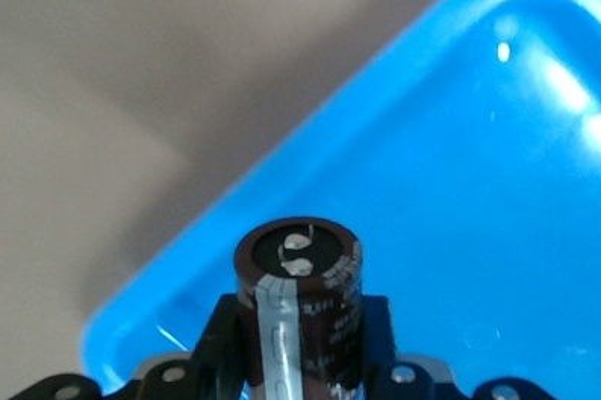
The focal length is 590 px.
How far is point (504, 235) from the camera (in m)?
0.247
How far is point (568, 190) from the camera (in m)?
0.239
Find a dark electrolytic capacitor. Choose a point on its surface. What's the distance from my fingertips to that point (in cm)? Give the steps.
Where the fingertips would meet: at (302, 349), depth ≈ 16.4 cm
Dark electrolytic capacitor: at (298, 264), depth ≈ 13.9 cm
Forward = object depth − fingertip depth = 13.9 − 16.4 = -2.5 cm
Right of the fingertips ≈ 0.1 cm
Down from the fingertips ≈ -3.0 cm
Straight-line distance = √(forward² + right² + down²) = √((-2.5)² + 0.1² + (-3.0)²) = 3.9 cm
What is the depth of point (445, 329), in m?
0.265
